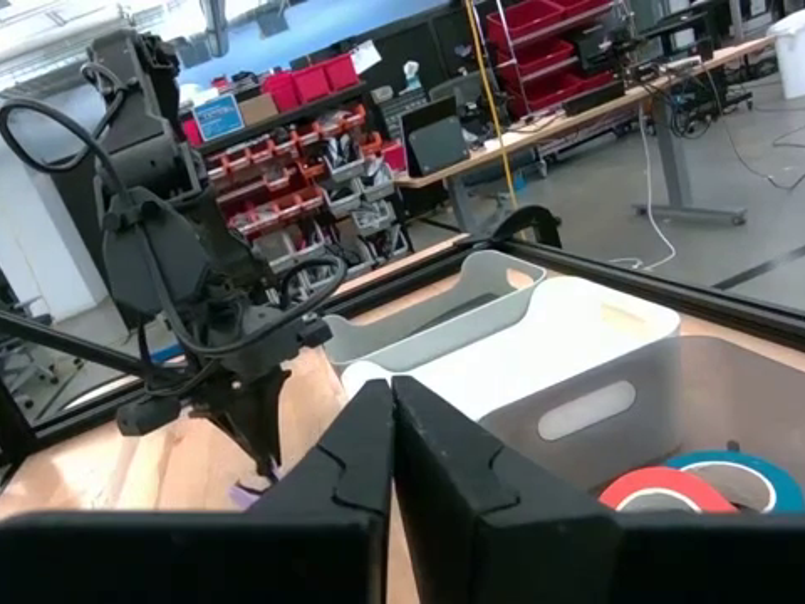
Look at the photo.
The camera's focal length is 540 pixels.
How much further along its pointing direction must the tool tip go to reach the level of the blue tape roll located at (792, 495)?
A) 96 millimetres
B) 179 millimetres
A
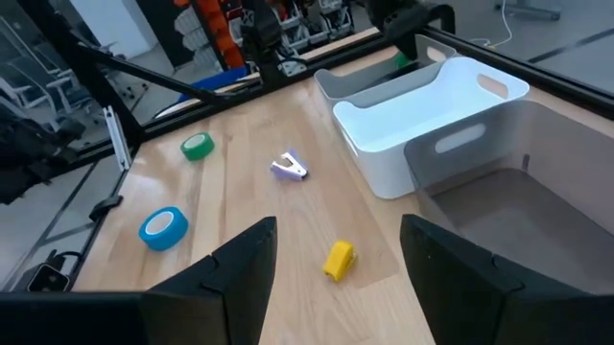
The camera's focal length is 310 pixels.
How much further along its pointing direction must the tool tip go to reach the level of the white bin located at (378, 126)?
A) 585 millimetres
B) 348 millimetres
B
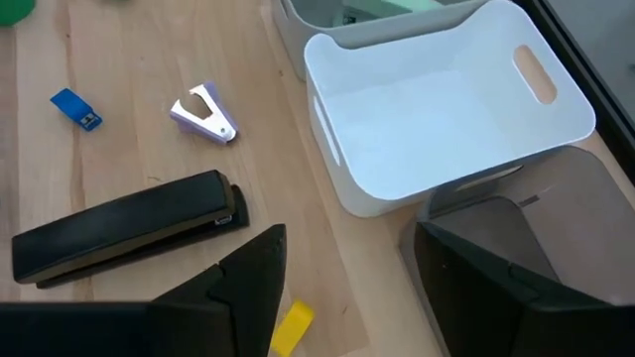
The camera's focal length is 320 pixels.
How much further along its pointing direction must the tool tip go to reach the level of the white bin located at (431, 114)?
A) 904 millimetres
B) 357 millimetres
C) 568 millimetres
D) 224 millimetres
D
